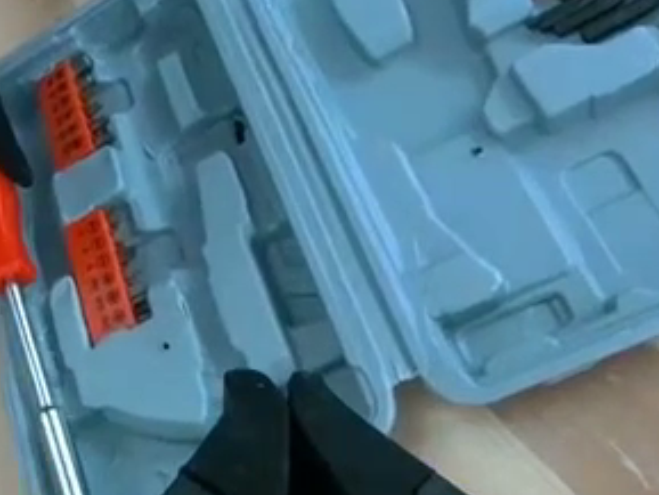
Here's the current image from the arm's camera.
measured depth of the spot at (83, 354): 23.8 cm
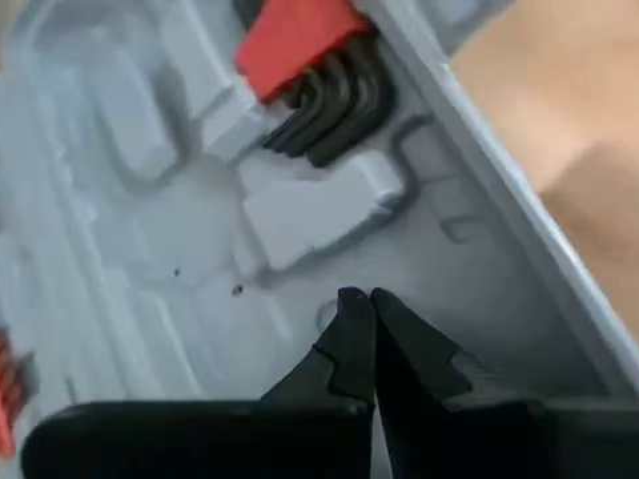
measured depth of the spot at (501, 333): 10.0 cm
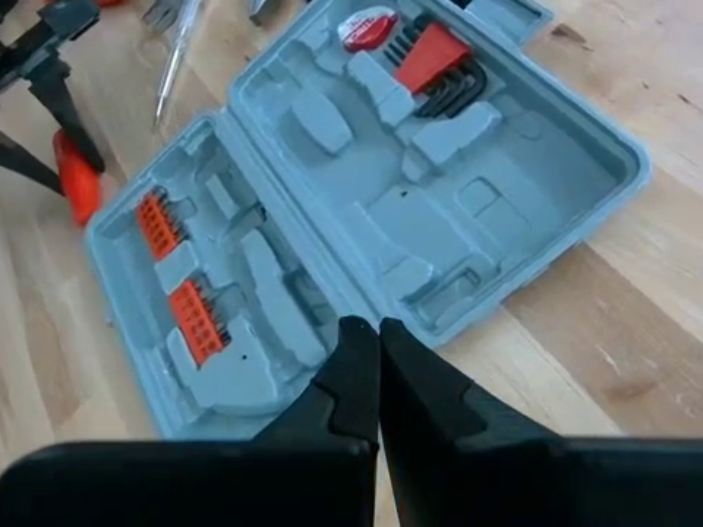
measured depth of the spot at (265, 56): 28.5 cm
